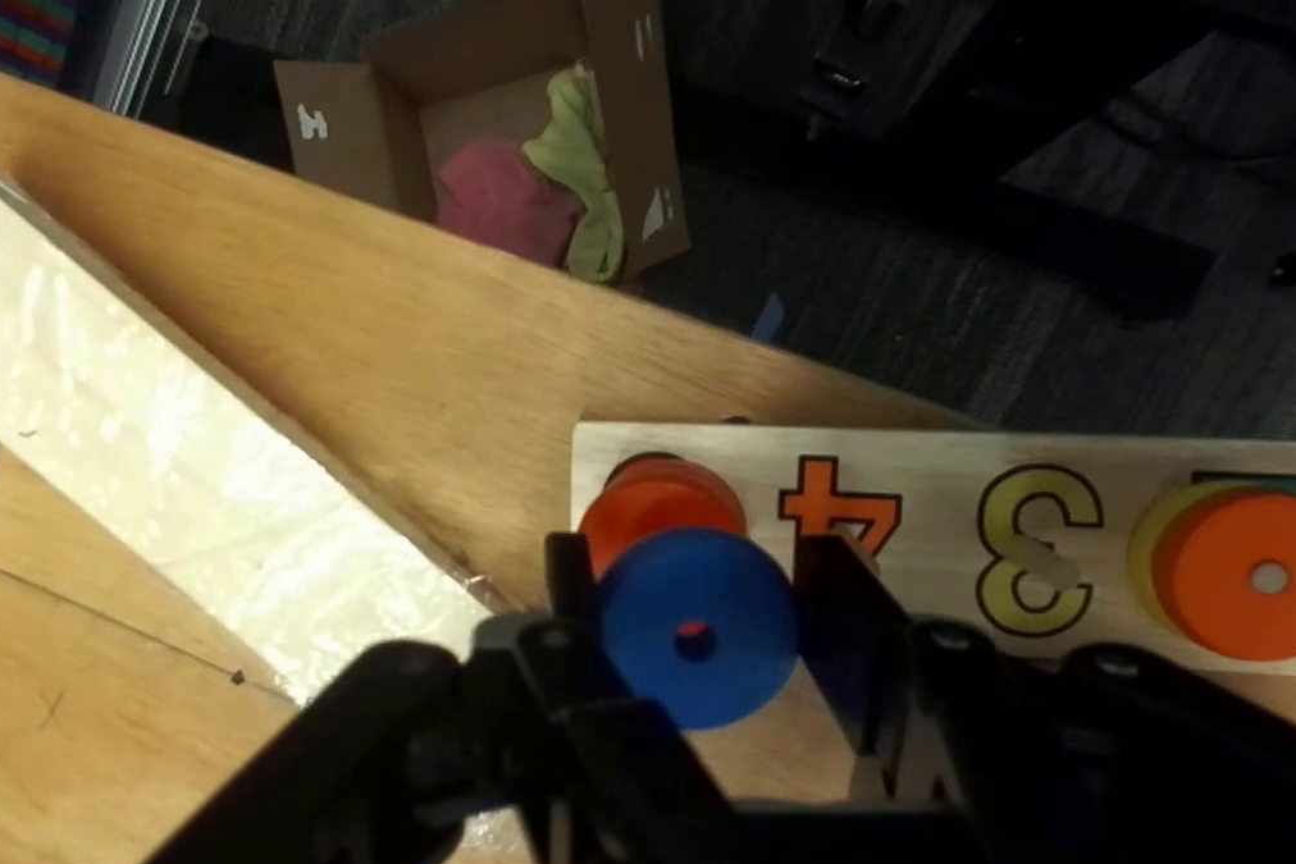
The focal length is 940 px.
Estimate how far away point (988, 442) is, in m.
0.220
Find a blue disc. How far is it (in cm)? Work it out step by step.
Location: (697, 606)
Endpoints: (645, 539), (759, 706)
Size in the image = √((759 - 645)² + (706 - 539)²) = 202 px
True size ≈ 3.6 cm
Depth = focal length × true size / size in the image = 940 × 3.6 / 202 = 16.8 cm
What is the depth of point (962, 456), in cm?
22.2
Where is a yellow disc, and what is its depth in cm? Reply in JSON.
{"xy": [1181, 501], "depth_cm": 20.7}
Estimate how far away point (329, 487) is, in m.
0.242
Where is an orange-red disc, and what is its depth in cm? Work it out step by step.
Location: (1249, 552)
Endpoints: (1247, 489), (1247, 659)
Size in the image = 659 - 489 = 170 px
True size ≈ 3.5 cm
Depth = focal length × true size / size in the image = 940 × 3.5 / 170 = 19.4 cm
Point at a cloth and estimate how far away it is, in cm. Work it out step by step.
Location: (509, 209)
Endpoints: (438, 172), (576, 219)
Size in the image = √((576 - 438)² + (219 - 172)²) = 146 px
True size ≈ 17.2 cm
Depth = focal length × true size / size in the image = 940 × 17.2 / 146 = 110.7 cm
